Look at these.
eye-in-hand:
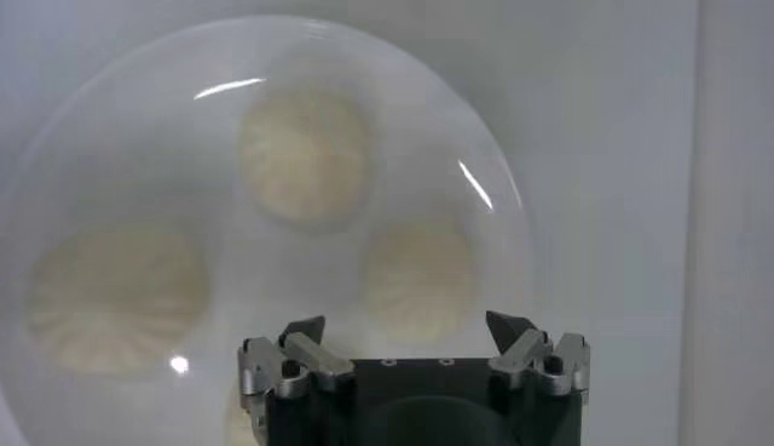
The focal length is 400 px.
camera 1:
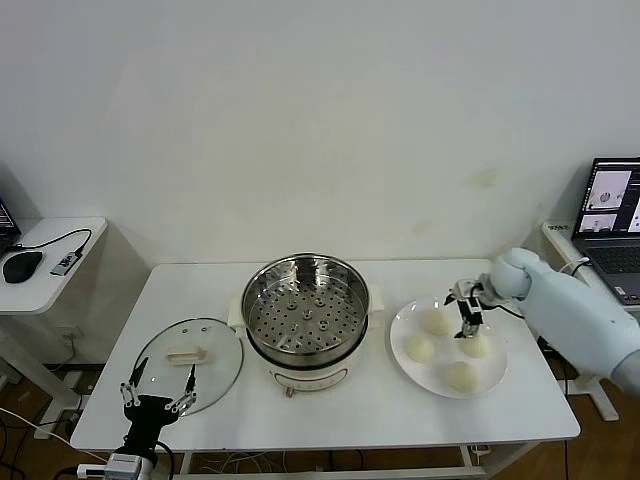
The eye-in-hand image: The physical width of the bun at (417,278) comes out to 8 centimetres.
